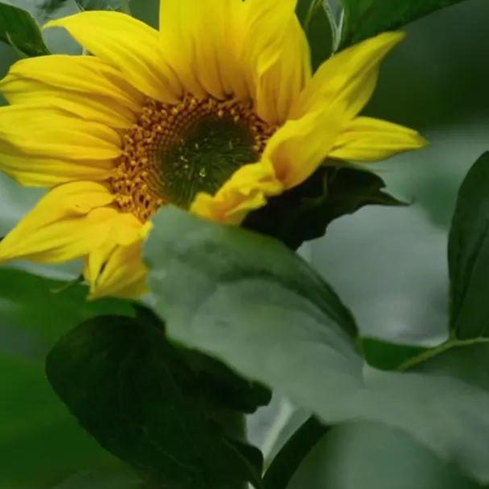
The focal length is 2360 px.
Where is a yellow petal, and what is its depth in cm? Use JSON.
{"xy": [198, 18], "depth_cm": 73.1}
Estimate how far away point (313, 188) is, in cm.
69.0
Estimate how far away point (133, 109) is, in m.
0.751
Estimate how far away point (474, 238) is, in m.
0.706
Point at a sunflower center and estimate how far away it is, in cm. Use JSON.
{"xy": [184, 151], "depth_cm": 74.2}
